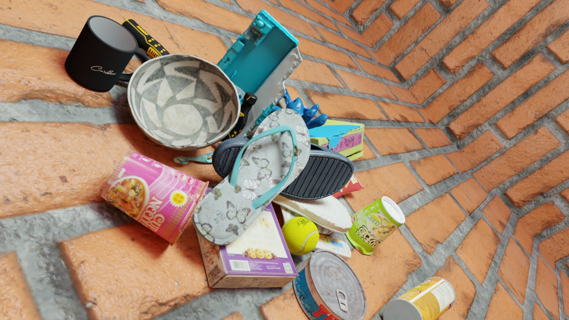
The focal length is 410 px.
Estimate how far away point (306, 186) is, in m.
0.682
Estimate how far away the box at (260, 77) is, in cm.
77.1
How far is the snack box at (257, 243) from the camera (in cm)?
62.4
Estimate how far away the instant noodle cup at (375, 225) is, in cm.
89.2
